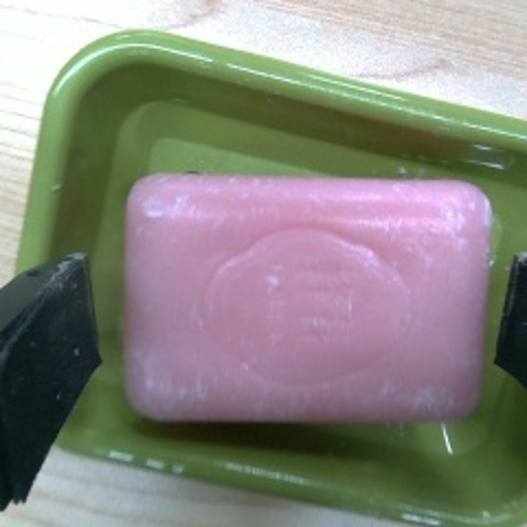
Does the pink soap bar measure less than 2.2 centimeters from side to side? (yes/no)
No

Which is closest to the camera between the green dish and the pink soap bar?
That's the pink soap bar.

